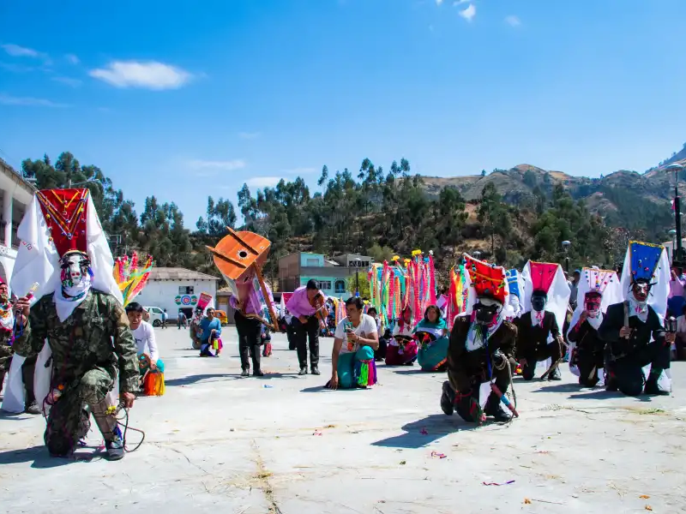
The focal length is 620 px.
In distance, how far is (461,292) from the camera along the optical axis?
528 inches

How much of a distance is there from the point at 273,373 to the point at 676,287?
945cm

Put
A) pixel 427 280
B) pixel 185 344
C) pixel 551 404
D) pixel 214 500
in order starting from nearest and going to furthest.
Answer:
pixel 214 500, pixel 551 404, pixel 427 280, pixel 185 344

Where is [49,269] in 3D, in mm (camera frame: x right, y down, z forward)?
(-2824, 120, 5974)

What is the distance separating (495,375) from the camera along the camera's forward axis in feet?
22.1

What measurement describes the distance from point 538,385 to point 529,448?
15.2 ft

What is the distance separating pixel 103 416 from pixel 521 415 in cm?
456

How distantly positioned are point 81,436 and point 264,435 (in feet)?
5.73

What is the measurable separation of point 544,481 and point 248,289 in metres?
7.57

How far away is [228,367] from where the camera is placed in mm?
13470

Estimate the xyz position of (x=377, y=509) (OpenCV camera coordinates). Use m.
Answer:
(0.23, 1.66, 4.05)

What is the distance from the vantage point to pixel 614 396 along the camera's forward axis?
849cm

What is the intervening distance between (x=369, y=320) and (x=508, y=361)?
3.31 metres

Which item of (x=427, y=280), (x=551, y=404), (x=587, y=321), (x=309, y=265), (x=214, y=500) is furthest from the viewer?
(x=309, y=265)

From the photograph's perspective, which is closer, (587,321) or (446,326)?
(587,321)

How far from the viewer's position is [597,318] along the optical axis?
9490 mm

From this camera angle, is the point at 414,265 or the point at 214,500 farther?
the point at 414,265

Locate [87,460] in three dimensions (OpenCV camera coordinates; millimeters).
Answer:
(-2178, 1740, 5301)

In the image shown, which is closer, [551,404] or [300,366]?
[551,404]

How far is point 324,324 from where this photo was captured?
1282 cm

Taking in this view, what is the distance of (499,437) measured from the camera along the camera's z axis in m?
6.06

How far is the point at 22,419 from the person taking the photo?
288 inches

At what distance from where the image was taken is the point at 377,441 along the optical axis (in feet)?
19.6
